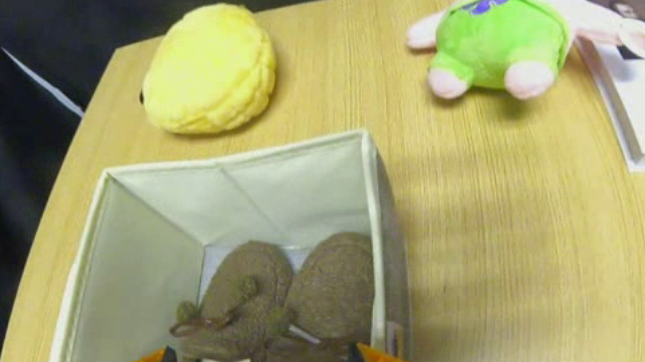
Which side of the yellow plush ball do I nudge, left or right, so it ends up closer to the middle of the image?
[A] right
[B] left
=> B
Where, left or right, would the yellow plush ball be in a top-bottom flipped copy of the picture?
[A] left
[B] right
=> A
